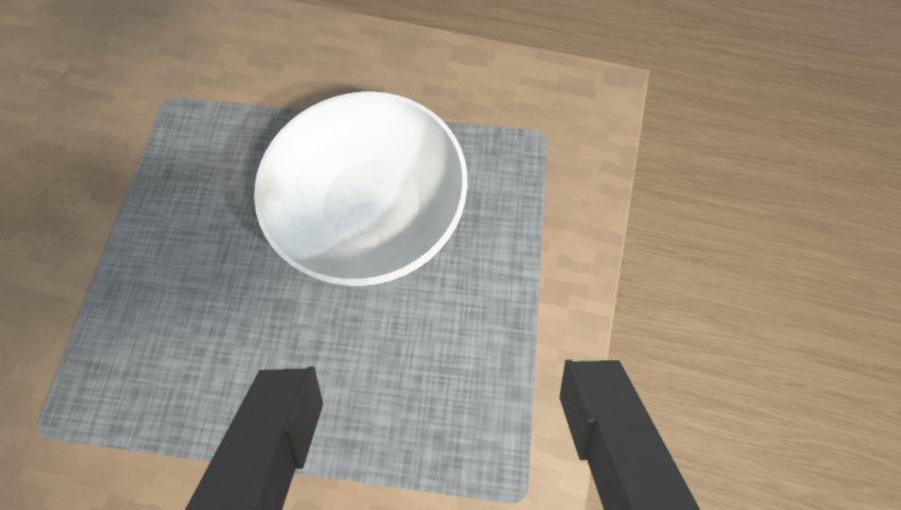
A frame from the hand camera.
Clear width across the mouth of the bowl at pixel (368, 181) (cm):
13.2
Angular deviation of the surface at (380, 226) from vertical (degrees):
90
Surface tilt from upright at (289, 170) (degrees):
43
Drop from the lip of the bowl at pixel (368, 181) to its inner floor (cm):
3.4
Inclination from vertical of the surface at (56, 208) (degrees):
90
